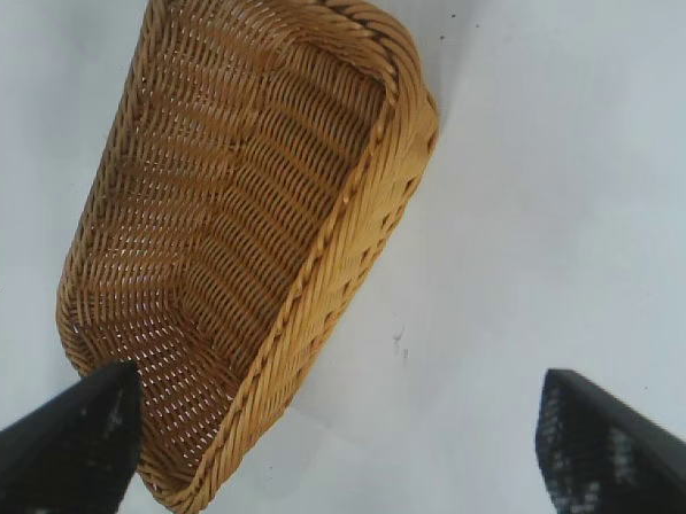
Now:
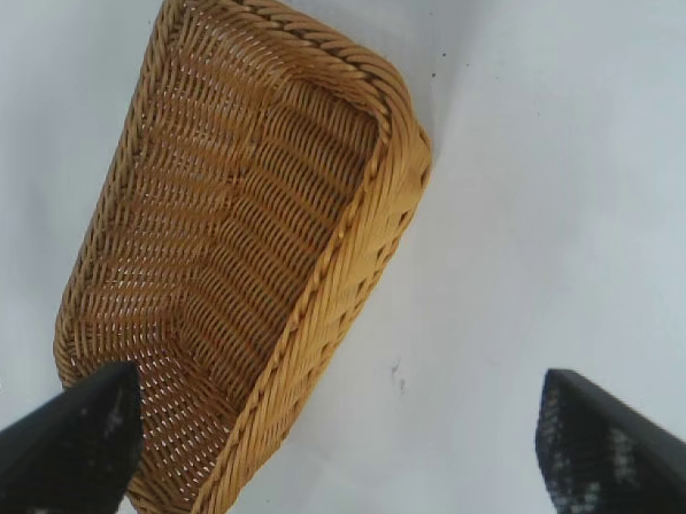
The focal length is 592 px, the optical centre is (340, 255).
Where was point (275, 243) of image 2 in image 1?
[277, 211]
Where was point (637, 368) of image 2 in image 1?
[643, 337]
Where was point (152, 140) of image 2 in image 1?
[152, 105]
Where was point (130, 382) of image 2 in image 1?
on the gripper
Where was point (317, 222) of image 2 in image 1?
[321, 189]
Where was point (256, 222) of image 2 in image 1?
[259, 189]
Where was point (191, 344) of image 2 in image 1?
[194, 313]
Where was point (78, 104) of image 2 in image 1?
[77, 69]
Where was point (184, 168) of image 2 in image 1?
[185, 134]
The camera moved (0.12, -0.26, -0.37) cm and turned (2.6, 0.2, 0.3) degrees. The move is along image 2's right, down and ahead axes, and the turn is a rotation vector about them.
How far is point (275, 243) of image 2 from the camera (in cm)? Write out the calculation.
Same point in image 1: (277, 211)
Lens distortion: small
Corrected for the turn = (277, 211) rotated by (-2.6, -0.2, -0.3) degrees = (275, 238)
Parallax in y = 238 - 243 = -5 px, too small to triangulate
Estimated depth: about 37.2 cm
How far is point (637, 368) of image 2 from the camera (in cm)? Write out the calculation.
Same point in image 1: (643, 337)
Lens distortion: small
Corrected for the turn = (643, 337) rotated by (-2.6, -0.2, -0.3) degrees = (643, 363)
Parallax in x = 643 - 637 = 6 px, too small to triangulate
Estimated depth: about 26.3 cm
